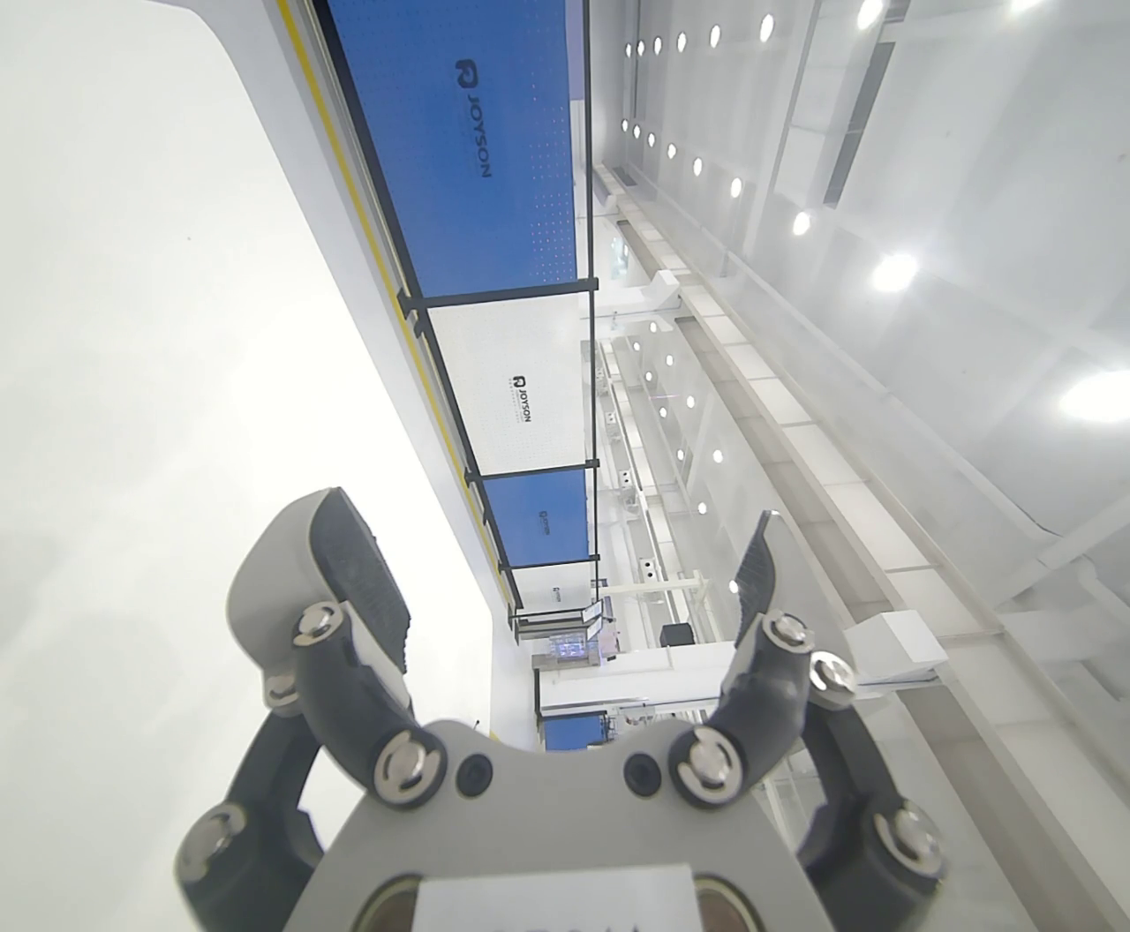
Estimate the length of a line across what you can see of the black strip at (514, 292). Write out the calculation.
Actual size ~ 103.8 cm
Opposite edges: (410, 305), (599, 283)
Apparent size = sqrt((599 - 410)**2 + (305 - 283)**2) = 190 px
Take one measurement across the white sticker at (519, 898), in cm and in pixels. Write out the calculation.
Actual size ~ 3.3 cm
Opposite edges: (418, 898), (695, 898)
Apparent size = 695 - 418 = 277 px
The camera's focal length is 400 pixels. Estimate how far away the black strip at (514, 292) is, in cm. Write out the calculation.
Distance = focal length * actual size / apparent size = 400 * 103.8 / 190 = 218.5 cm
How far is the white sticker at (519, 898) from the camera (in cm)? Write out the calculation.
Distance = focal length * actual size / apparent size = 400 * 3.3 / 277 = 4.8 cm
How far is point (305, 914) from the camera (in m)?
0.05
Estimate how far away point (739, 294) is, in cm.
493.0
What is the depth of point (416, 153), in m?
1.74
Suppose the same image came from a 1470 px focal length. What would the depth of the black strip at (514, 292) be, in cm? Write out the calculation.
Distance = focal length * actual size / apparent size = 1470 * 103.8 / 190 = 803.1 cm
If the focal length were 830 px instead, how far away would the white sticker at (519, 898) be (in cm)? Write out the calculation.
Distance = focal length * actual size / apparent size = 830 * 3.3 / 277 = 9.9 cm
